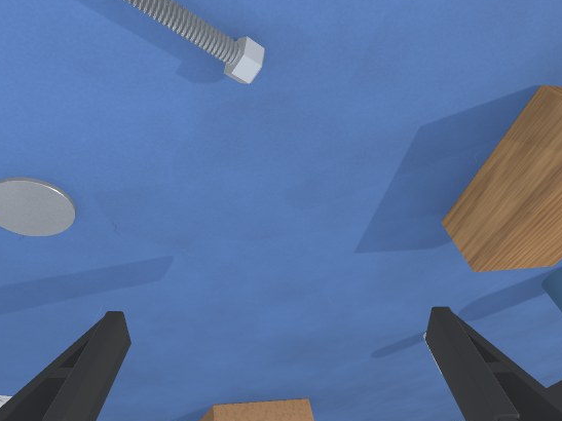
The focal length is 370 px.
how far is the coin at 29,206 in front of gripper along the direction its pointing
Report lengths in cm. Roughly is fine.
2
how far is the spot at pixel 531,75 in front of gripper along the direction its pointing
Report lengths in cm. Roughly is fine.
4
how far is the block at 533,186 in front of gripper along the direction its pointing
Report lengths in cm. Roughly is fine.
3
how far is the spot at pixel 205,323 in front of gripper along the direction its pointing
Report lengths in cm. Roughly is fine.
7
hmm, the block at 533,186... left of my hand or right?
right
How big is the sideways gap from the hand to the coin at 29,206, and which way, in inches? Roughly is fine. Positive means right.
-3
